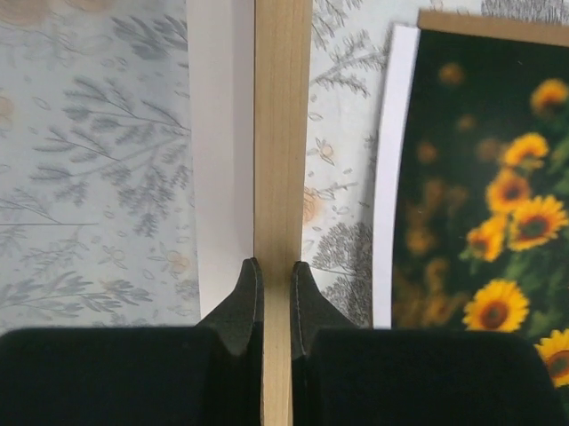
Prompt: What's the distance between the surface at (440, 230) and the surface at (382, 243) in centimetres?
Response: 4.3 centimeters.

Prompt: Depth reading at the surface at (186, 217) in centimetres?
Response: 25.8 centimeters.

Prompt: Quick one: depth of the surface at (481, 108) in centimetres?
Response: 25.0 centimeters.

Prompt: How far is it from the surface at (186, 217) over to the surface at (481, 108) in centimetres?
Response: 20.9 centimeters.

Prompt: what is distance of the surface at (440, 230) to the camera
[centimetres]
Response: 27.4 centimeters.

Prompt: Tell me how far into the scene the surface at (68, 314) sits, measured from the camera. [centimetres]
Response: 27.3 centimeters.

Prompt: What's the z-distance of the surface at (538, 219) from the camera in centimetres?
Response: 27.9 centimeters.

